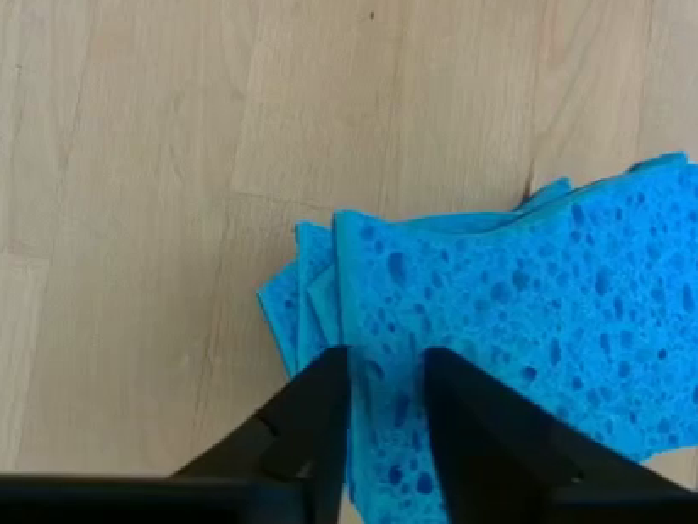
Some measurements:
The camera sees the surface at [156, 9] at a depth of 168 millimeters.
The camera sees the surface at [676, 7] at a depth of 219 millimeters.
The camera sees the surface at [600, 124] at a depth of 209 millimeters.
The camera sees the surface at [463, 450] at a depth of 75 millimeters.
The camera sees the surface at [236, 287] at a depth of 169 millimeters.
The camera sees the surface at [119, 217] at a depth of 161 millimeters.
